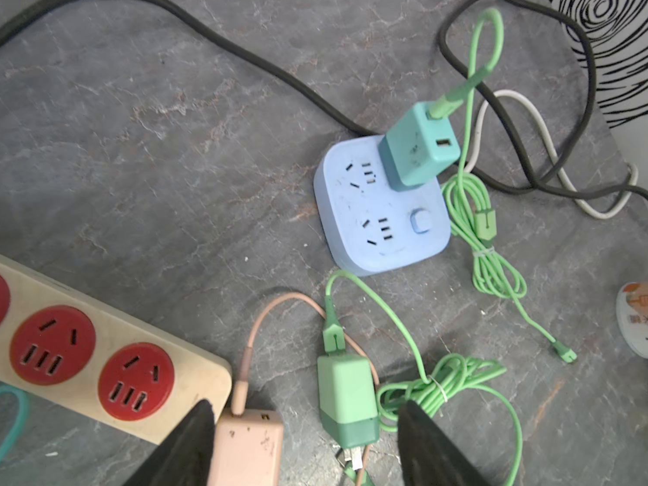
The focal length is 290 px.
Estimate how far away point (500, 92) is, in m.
0.316
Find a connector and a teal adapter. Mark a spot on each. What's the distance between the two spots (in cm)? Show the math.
Connector: pixel (248, 435), depth ≈ 16.8 cm
Teal adapter: pixel (419, 146), depth ≈ 18.6 cm
Gap across the image ≈ 19.3 cm
Depth gap = 18.6 - 16.8 = 1.8 cm
Total distance = √(gap across the image² + depth gap²) = √(19.3² + 1.8²) = 19.4 cm
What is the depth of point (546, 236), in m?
0.301
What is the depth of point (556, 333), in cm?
28.0
